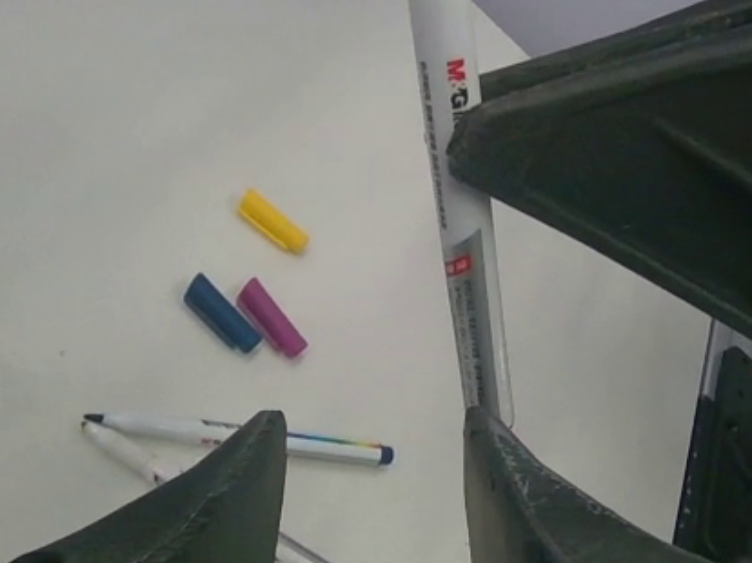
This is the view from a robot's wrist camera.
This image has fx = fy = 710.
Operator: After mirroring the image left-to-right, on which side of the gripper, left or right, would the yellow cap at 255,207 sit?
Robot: Right
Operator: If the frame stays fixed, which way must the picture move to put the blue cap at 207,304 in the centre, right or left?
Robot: Right
